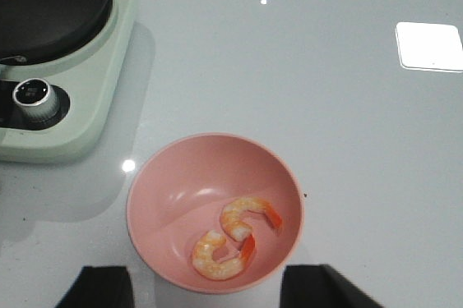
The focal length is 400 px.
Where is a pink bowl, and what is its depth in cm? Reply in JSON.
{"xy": [182, 188], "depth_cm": 35.3}
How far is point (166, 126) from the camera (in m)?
0.418
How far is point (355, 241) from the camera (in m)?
0.351
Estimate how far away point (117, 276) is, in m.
0.104
